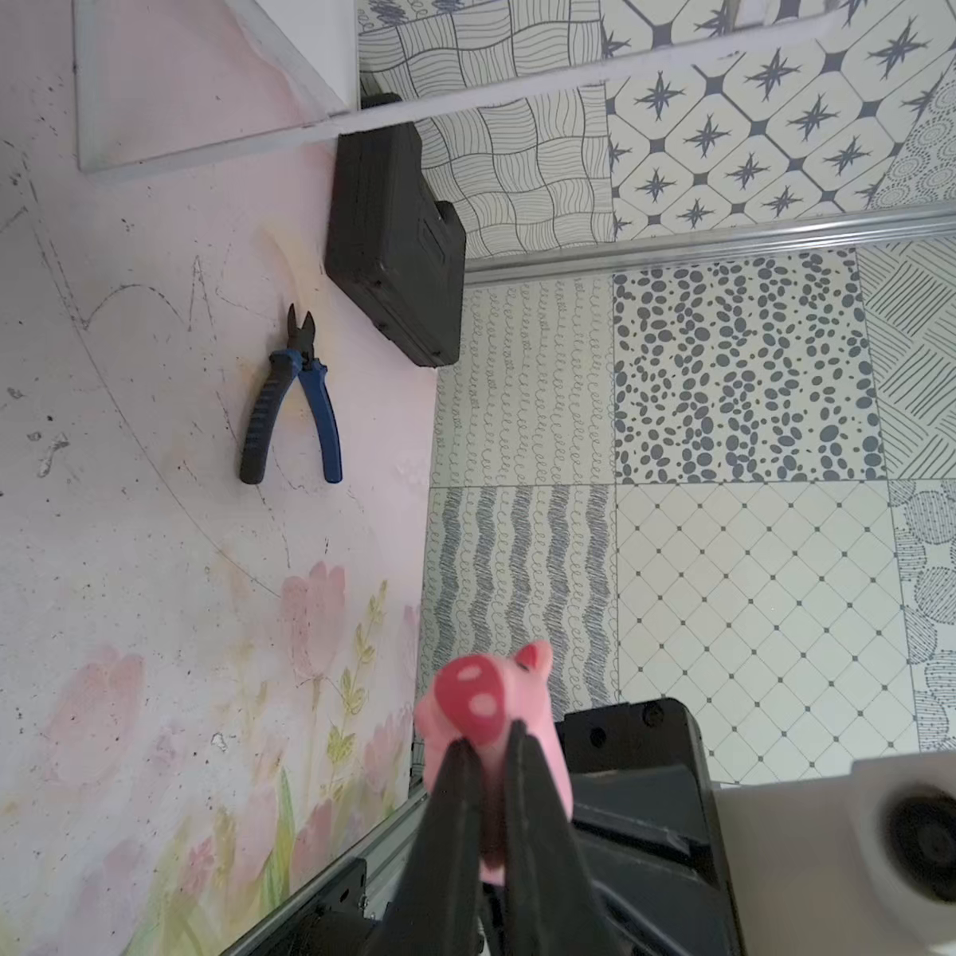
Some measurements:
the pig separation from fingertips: 1.4 centimetres.
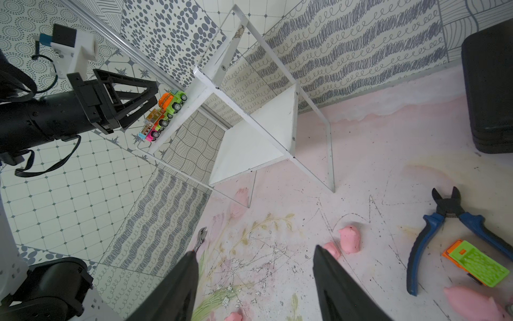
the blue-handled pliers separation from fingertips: 31.5 centimetres.
